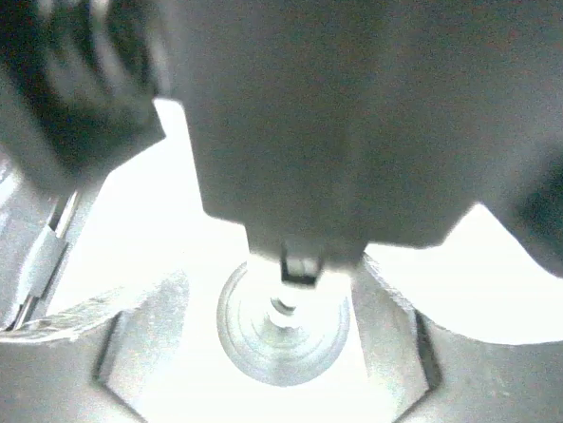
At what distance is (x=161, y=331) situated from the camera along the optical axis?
11.8 centimetres

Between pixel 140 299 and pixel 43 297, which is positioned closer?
pixel 140 299

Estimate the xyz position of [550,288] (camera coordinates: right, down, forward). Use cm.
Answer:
(22.6, 6.5, 31.3)

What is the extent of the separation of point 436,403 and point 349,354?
0.231m

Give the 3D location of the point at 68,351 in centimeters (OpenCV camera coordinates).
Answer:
(-3.8, 2.5, 6.5)

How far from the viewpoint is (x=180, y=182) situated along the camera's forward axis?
1.114 ft

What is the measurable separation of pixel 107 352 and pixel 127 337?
0.40 inches

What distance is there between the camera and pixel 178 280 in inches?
5.42

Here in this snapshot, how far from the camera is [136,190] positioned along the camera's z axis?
336 mm

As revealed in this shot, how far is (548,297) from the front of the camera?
1.020ft

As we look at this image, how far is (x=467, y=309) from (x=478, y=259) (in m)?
0.044

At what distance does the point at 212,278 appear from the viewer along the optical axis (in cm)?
31.1

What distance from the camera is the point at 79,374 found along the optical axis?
0.224 feet

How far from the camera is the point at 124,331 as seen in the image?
8.9 cm

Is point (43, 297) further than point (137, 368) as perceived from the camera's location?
Yes

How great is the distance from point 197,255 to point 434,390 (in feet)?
0.861

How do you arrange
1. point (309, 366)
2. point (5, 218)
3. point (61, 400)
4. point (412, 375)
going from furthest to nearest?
point (5, 218) → point (309, 366) → point (412, 375) → point (61, 400)

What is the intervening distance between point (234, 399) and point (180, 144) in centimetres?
22.6

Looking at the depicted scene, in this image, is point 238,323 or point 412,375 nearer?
point 412,375

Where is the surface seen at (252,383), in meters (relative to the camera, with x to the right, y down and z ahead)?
(-0.023, 0.132, 0.285)

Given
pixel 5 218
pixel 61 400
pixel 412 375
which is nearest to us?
pixel 61 400

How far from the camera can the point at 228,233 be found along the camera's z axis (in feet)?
1.066

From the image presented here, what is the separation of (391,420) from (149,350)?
0.233ft
